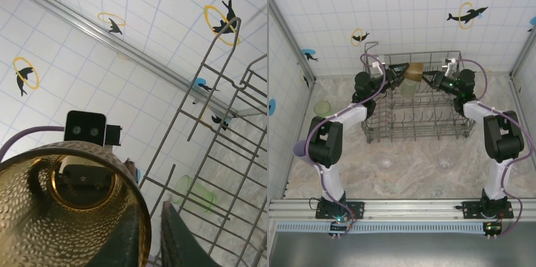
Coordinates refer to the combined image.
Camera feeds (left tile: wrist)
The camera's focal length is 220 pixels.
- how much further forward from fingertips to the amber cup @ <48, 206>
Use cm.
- 2.5 cm
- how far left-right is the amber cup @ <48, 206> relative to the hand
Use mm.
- left 60 mm
